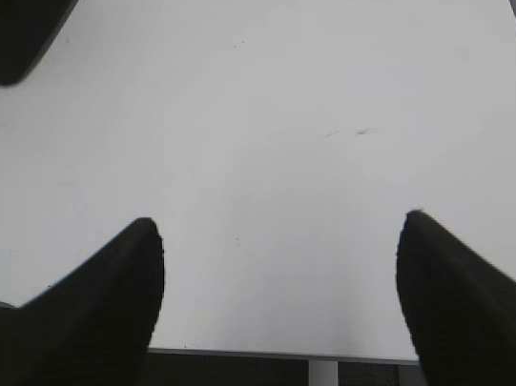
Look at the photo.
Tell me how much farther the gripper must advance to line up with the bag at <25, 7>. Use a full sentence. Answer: Measured along the approach axis, the fingertips are short of the bag at <25, 7> by 30.5 centimeters.
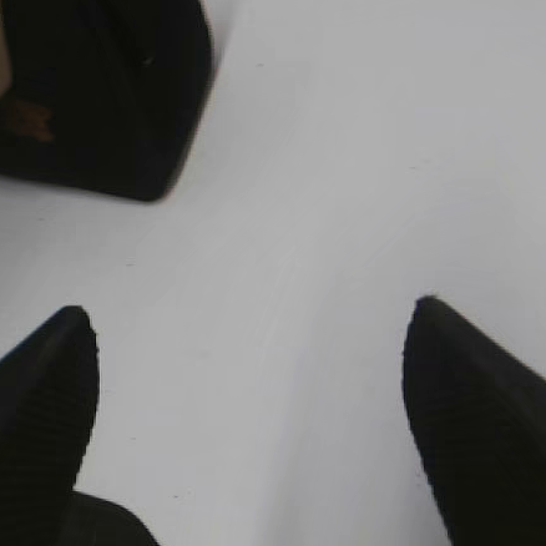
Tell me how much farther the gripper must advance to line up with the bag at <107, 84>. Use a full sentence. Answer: Measured along the approach axis, the fingertips are short of the bag at <107, 84> by 27.2 centimeters.
